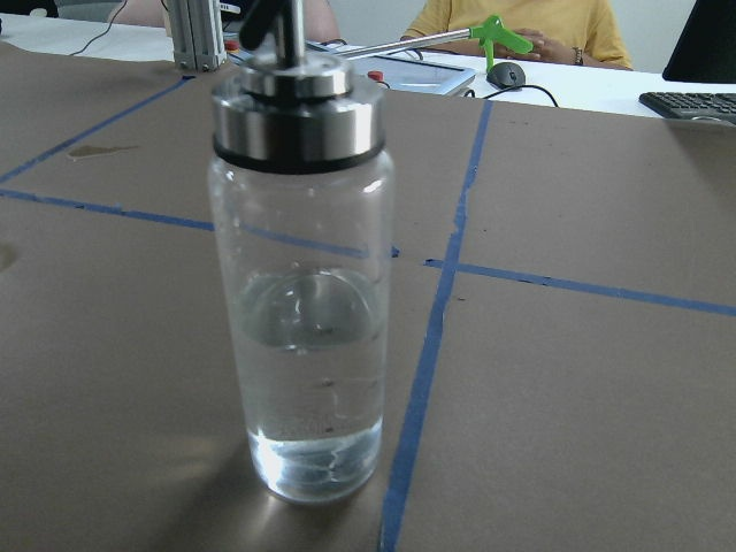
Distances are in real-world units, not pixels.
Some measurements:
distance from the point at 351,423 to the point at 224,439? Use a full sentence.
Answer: The 3D distance between the point at 351,423 and the point at 224,439 comes to 2.9 inches.
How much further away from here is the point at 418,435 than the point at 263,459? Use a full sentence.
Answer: The front-to-back separation from the point at 263,459 back to the point at 418,435 is 1.4 inches.
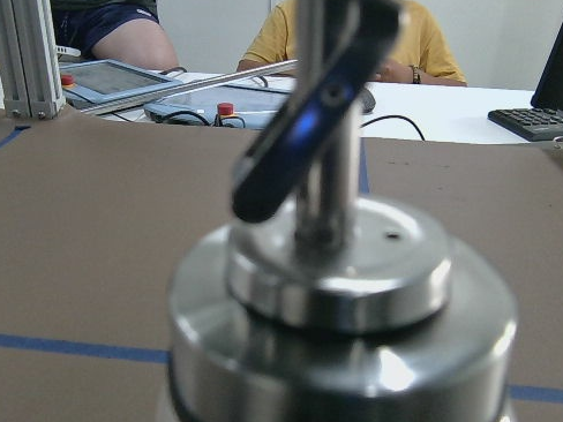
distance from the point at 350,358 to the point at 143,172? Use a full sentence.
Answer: The 3D distance between the point at 350,358 and the point at 143,172 comes to 17.7 inches.
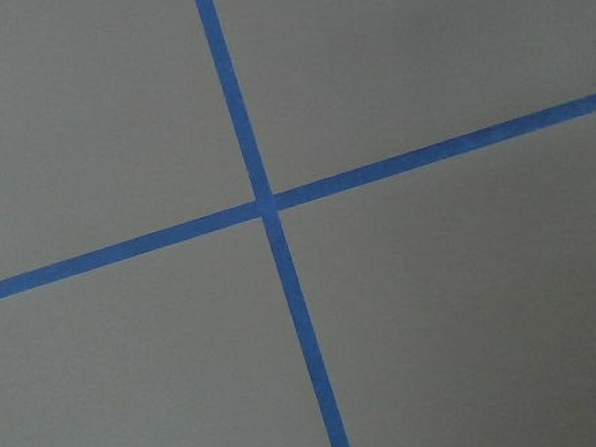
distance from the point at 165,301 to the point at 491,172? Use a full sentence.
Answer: The 3D distance between the point at 165,301 and the point at 491,172 comes to 7.9 inches.
